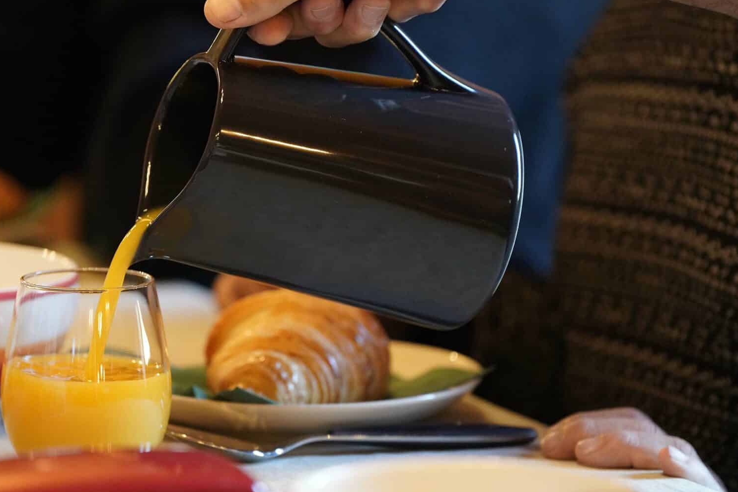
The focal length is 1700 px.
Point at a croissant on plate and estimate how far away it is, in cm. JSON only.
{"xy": [298, 351], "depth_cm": 93.2}
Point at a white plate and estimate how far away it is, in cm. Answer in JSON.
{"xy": [330, 411], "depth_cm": 89.5}
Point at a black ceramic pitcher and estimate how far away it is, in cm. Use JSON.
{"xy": [336, 180], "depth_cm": 80.4}
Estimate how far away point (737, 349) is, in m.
1.034
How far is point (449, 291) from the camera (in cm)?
82.9
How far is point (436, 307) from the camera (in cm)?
83.4
